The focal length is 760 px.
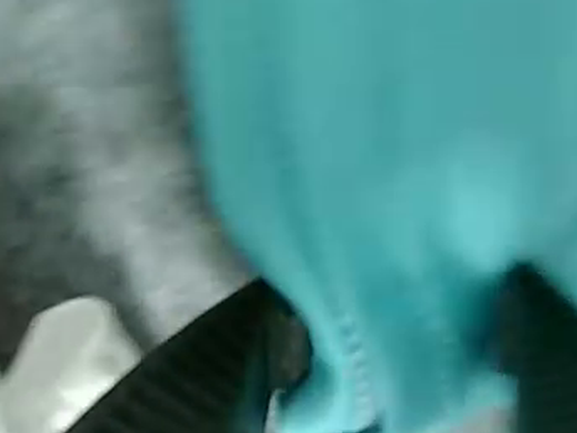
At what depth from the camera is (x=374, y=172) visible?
10.2 cm

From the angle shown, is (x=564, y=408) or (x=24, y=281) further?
(x=24, y=281)

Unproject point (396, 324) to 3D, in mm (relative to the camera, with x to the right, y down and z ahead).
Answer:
(17, 17, 116)

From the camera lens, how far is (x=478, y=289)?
0.12m

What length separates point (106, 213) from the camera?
11.2cm

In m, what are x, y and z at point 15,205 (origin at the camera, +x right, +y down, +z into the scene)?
(-0.038, -0.002, 0.110)

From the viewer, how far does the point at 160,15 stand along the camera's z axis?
94mm

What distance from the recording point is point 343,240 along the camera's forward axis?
10.7 cm

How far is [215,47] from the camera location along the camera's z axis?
9.2 cm

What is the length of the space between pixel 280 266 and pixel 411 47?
3.6 cm

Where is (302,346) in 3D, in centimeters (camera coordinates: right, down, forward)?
(0.2, 2.0, 12.1)

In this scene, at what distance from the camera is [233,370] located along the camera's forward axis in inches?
4.12

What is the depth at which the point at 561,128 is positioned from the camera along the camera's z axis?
10.2 centimetres

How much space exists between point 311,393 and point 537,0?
69 millimetres

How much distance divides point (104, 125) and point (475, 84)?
0.05 metres

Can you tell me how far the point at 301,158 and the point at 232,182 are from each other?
10 mm

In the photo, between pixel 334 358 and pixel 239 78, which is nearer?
pixel 239 78

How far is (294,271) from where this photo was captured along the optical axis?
0.11 m

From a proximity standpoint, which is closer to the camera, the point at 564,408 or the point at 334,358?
the point at 564,408

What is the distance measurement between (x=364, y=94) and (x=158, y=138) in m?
0.03

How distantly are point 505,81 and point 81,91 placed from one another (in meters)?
0.06
